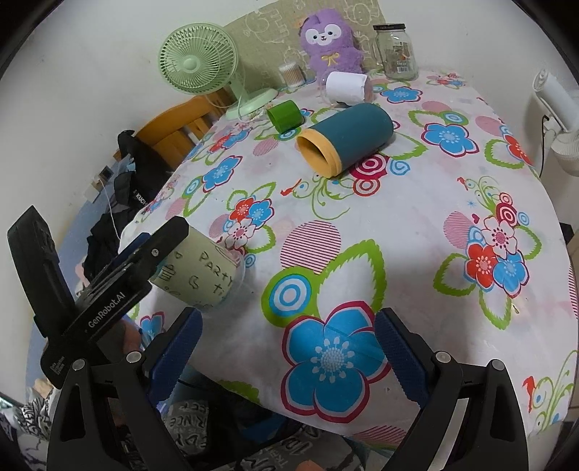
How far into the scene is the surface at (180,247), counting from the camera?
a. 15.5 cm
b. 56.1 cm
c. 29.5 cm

a

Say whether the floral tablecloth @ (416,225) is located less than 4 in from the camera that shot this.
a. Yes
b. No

b

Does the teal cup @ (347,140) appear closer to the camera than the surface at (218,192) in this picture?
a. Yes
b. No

a

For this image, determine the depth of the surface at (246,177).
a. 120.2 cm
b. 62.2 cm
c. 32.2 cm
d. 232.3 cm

c

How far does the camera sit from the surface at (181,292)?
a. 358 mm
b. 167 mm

b

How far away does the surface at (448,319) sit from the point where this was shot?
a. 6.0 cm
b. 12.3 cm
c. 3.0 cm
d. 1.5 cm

b

